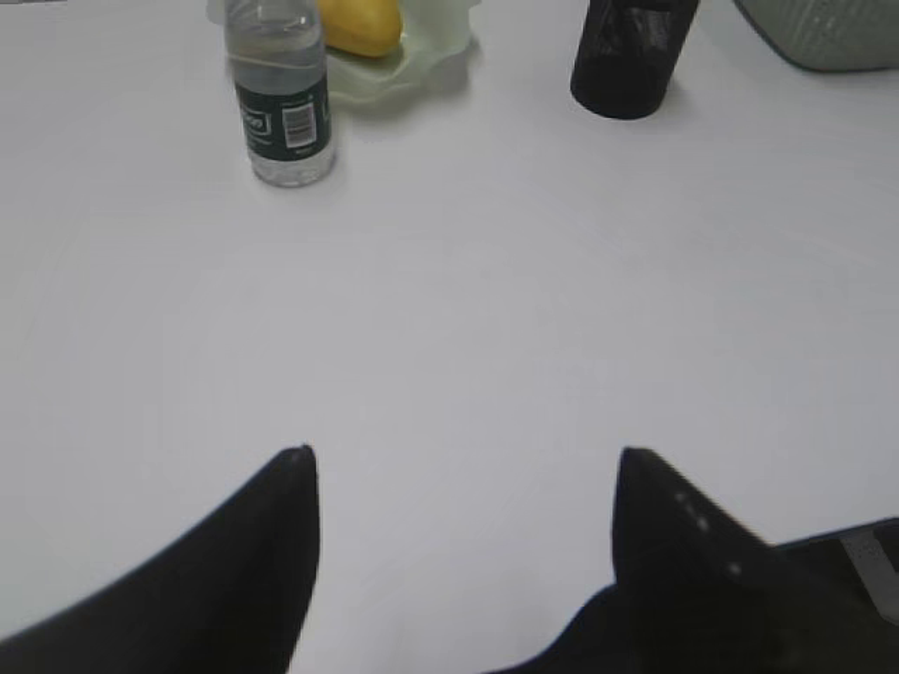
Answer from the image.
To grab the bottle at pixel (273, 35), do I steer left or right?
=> Confirmed: left.
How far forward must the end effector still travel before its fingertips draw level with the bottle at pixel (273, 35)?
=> Roughly 31.8 centimeters ahead of the tips.
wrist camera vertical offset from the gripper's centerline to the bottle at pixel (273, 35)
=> Go 7.8 centimeters up.
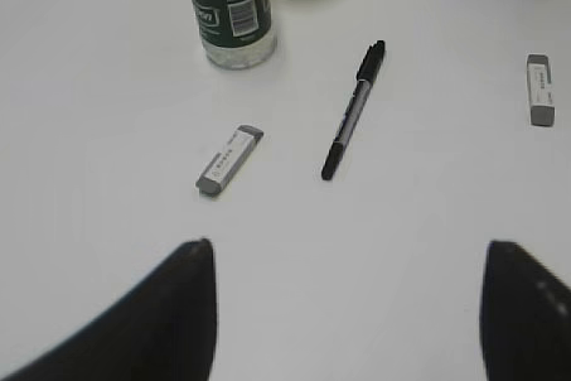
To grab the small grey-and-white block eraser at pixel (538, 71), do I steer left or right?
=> Confirmed: right.
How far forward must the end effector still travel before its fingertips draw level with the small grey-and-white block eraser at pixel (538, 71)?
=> Roughly 35.2 centimeters ahead of the tips.
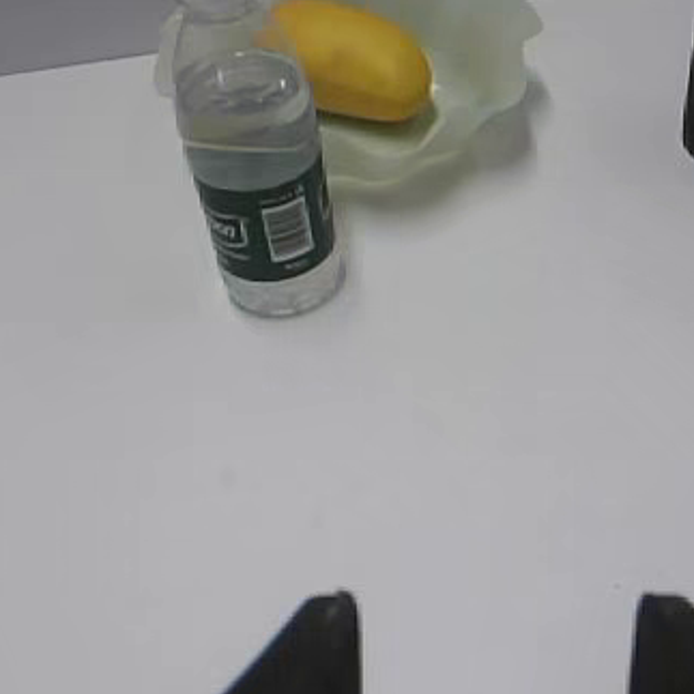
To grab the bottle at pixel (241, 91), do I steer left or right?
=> Confirmed: left.
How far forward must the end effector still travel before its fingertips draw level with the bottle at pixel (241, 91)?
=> Roughly 33.0 centimeters ahead of the tips.
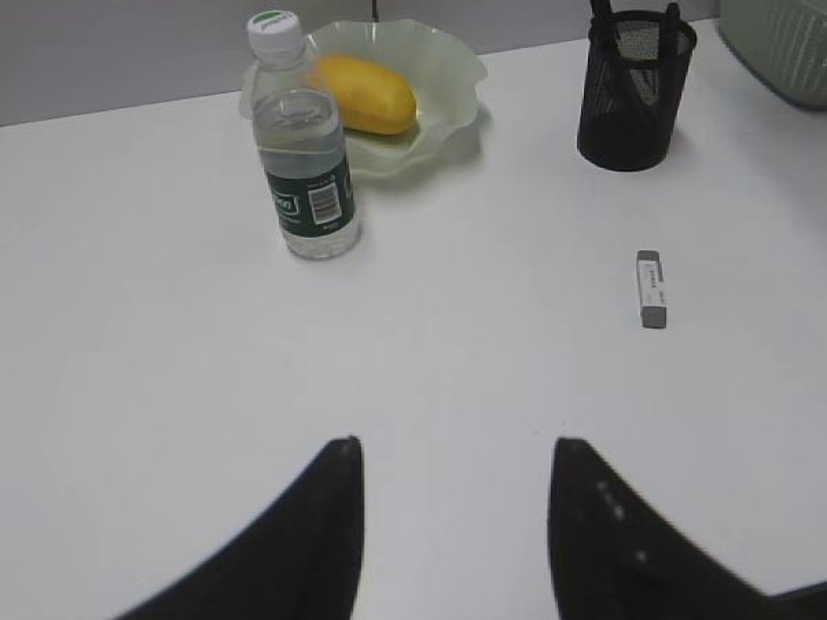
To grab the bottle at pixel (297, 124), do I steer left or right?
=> Confirmed: left.
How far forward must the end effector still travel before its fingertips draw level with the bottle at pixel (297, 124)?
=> Roughly 33.1 centimeters ahead of the tips.
